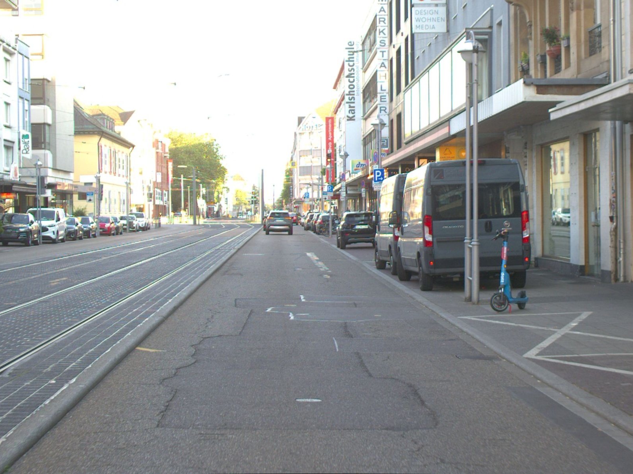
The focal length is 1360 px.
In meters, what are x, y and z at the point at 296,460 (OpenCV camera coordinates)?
(-0.12, 1.37, 8.32)

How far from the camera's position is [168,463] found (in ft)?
27.0

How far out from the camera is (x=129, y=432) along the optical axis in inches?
372

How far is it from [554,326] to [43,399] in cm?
928

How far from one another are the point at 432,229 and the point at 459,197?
100 centimetres

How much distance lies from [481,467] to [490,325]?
34.1 ft

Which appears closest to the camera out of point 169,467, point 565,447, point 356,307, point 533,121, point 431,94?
point 169,467

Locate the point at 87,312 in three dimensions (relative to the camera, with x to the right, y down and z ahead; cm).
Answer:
(-323, 106, 1912)

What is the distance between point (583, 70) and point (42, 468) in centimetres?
2421

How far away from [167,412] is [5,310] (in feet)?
33.5

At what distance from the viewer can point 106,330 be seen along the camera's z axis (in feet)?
53.8

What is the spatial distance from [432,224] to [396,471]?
59.2 feet

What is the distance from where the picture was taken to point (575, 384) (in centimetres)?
1220

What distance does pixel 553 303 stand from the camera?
21.9m

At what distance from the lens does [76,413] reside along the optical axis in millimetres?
10010

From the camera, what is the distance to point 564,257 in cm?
3292

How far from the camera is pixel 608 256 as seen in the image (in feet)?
96.6

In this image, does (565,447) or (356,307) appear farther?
(356,307)

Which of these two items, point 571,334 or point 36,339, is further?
point 571,334

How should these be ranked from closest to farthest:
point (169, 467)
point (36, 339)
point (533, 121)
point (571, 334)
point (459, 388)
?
point (169, 467), point (459, 388), point (36, 339), point (571, 334), point (533, 121)

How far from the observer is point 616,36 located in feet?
88.5

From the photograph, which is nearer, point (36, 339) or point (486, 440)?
point (486, 440)

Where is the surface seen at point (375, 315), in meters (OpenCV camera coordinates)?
(0.88, 1.16, 20.16)
